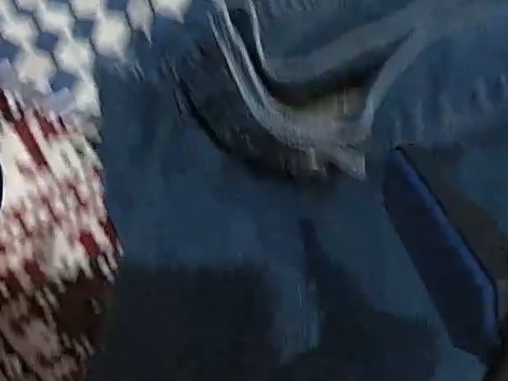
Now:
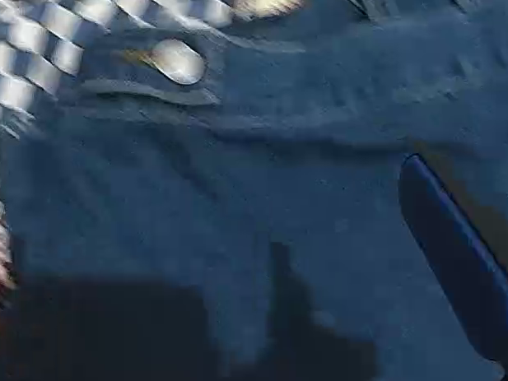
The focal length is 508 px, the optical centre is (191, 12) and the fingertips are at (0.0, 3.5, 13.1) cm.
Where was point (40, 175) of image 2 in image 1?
[144, 122]
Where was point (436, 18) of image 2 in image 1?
out of view
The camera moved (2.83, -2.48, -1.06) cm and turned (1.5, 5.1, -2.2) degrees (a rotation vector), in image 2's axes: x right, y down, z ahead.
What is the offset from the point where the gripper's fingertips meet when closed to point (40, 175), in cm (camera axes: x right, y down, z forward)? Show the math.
Same point in image 1: (144, 122)
Lens distortion: too large to triangulate
Depth ≈ 20.2 cm
Right of the camera ≈ -6.4 cm
Down from the camera ≈ 7.0 cm
Offset = (right, down, depth) - fingertips = (-6.4, 7.0, 20.2) - (0.0, 3.5, 13.1) = (-6.4, 3.5, 7.1) cm
Between the fingers? no
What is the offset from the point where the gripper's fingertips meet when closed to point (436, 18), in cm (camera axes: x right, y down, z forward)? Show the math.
Same point in image 1: out of view, so can't triangulate
Depth ≈ 23.8 cm
Right of the camera ≈ 12.5 cm
Down from the camera ≈ 0.3 cm
Offset = (right, down, depth) - fingertips = (12.5, 0.3, 23.8) - (0.0, 3.5, 13.1) = (12.5, -3.2, 10.7) cm
Between the fingers? no
